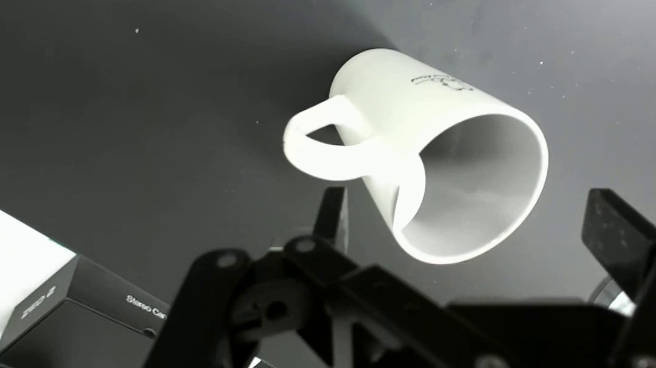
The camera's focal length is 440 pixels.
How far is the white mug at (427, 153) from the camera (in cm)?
26.6
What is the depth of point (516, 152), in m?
0.23
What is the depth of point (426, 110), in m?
0.20
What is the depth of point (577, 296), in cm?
54.9
